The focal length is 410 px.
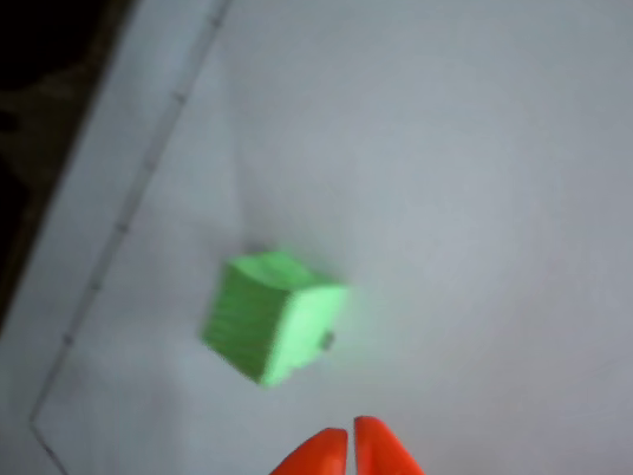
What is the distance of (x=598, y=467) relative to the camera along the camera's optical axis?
0.13 meters

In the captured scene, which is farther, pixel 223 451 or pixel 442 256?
pixel 223 451

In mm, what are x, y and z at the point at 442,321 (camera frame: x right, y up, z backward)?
(49, -33, -157)

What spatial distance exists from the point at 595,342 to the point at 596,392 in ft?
0.06

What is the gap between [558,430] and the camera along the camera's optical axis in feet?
0.46

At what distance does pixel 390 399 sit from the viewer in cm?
17.0

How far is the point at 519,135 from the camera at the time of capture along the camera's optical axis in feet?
0.46

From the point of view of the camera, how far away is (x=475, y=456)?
15.4 centimetres

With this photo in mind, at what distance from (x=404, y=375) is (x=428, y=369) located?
11 mm

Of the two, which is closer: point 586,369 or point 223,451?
point 586,369

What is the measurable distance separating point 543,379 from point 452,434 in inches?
1.65

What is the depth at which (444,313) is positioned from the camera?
0.514 ft

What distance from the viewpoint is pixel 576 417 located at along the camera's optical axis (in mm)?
135

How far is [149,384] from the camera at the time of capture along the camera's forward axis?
0.23m

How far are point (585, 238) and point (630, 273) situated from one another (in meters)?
0.02

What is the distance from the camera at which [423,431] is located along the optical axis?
164mm

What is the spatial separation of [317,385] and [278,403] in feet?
0.08

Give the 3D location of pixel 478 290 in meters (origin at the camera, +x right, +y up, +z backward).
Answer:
(0.060, -0.020, -0.150)

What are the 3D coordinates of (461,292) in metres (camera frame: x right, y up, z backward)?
(0.055, -0.021, -0.153)

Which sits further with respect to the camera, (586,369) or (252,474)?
(252,474)
